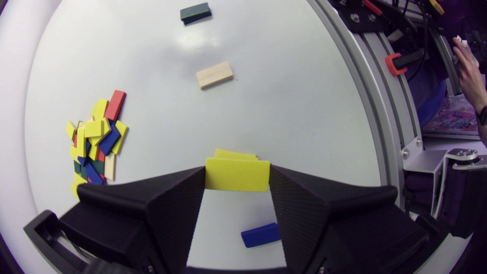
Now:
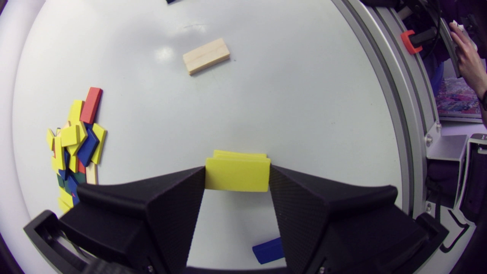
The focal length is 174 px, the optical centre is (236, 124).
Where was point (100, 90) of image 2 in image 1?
[124, 93]
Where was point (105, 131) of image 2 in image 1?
[127, 127]
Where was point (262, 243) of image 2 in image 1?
[251, 229]
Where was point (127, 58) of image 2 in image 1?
[149, 69]
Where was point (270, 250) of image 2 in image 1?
[258, 234]
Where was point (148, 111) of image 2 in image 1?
[165, 115]
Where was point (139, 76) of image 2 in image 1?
[159, 85]
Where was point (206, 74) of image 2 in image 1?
[214, 89]
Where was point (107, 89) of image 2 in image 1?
[130, 93]
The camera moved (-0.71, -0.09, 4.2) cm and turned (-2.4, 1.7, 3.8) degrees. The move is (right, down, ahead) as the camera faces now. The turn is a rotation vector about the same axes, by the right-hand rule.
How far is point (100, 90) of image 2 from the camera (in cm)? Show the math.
Match in image 1: (124, 93)
Lens distortion: too large to triangulate
Depth by eye ~ 15.0 cm
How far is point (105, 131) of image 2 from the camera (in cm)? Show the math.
Match in image 1: (127, 127)
Lens distortion: too large to triangulate
Depth by eye ~ 14.8 cm
